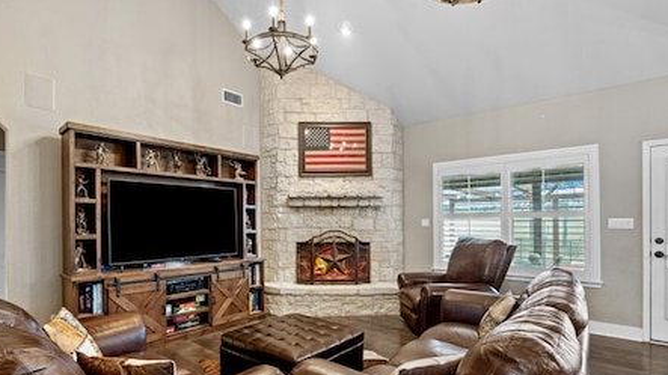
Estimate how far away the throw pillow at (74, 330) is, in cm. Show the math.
Edges: (59, 310), (101, 357)
True size ≈ 31.2 cm
Size in pixels = √((101 − 59)² + (357 − 310)²) = 63 px
Focal length ≈ 390 px
Distance from the camera = focal length × true size ÷ size in pixels = 390 × 31.2 ÷ 63 = 193.1 cm
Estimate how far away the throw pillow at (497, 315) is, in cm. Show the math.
Edges: (517, 296), (478, 336)
True size ≈ 34.2 cm
Size in pixels = √((517 − 478)² + (336 − 296)²) = 56 px
Distance from the camera = focal length × true size ÷ size in pixels = 390 × 34.2 ÷ 56 = 238.2 cm
